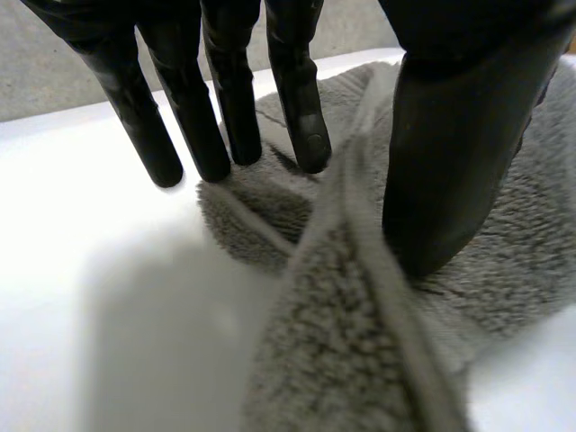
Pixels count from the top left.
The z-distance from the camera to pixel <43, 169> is 363 millimetres.
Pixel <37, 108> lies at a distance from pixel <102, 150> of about 273 millimetres.
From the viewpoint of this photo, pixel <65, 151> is 405 millimetres away.
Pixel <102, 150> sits 400 millimetres from the camera.
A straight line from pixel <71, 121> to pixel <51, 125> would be 26 millimetres long.
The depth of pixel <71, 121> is 511 millimetres.
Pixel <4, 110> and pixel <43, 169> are 285 millimetres apart.
